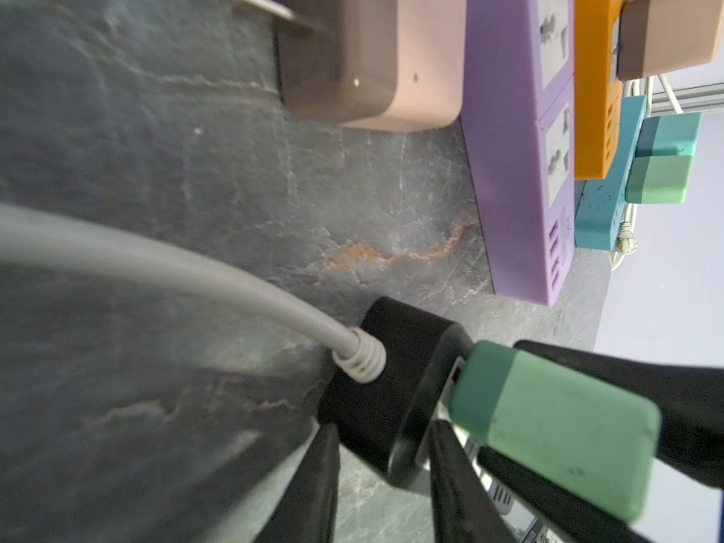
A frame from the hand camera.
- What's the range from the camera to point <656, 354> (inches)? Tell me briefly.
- From where the picture was taken, point <656, 354> is about 21.4 inches away.
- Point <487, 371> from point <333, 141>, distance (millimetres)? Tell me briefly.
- The segment joining point <487, 371> and point <333, 141> has a length of 77 millimetres.
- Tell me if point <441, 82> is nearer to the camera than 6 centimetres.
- No
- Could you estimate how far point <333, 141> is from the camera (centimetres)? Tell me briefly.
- In this image, the depth of point <333, 141> is roughly 8.9 centimetres.
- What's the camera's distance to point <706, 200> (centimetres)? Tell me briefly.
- From the lens, point <706, 200> is about 53.7 centimetres away.
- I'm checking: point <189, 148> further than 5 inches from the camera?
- No
